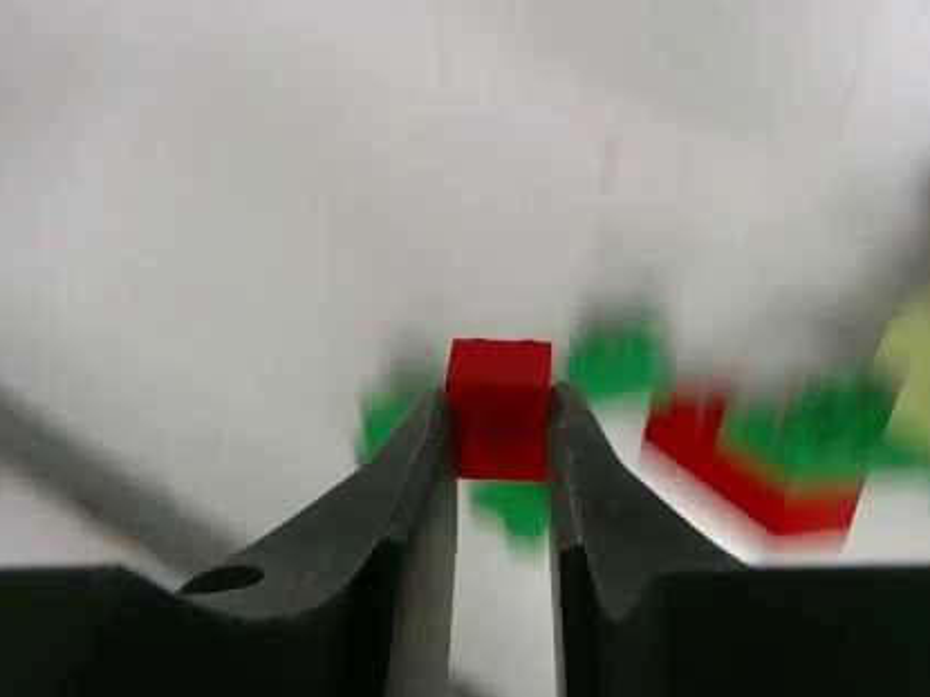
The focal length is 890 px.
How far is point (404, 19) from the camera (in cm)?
31.0
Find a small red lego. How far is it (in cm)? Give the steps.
Position in the image: (498, 402)
Edges: (498, 339), (498, 480)
Apparent size = 480 − 339 = 141 px
Real size ≈ 2.3 cm
Depth = focal length × real size / apparent size = 890 × 2.3 / 141 = 14.5 cm
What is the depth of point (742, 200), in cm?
29.3
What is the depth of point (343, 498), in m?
0.096
